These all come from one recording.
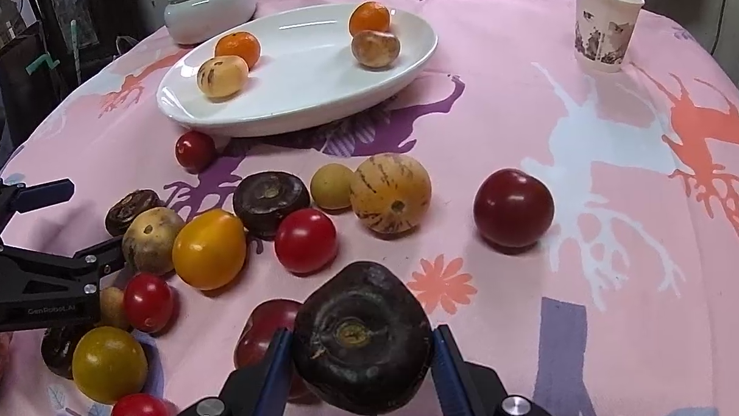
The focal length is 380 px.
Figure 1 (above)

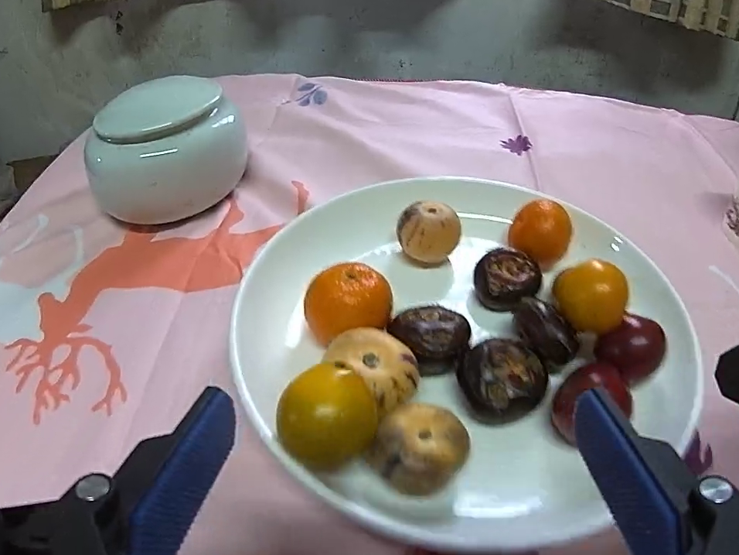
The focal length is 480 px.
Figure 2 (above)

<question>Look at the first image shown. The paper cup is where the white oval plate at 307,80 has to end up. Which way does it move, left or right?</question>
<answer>Right.</answer>
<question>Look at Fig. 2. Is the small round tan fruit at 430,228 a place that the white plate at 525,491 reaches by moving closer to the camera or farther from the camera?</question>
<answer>Farther.</answer>
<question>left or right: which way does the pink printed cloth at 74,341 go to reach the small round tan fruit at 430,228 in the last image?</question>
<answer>Right.</answer>
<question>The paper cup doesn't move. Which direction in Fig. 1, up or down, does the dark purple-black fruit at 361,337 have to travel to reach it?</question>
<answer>Up.</answer>
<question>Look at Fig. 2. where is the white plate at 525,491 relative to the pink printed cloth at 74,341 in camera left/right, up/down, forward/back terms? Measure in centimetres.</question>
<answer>25.8 centimeters right, 5.5 centimeters down and 4.6 centimeters back.</answer>
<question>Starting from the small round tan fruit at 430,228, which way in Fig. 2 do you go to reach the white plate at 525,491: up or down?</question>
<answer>Down.</answer>
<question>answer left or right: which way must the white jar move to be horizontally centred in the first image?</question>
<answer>Right.</answer>
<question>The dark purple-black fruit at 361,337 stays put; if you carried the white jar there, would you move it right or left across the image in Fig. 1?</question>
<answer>Right.</answer>
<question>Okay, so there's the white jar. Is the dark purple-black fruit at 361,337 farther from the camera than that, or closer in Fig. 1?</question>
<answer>Closer.</answer>
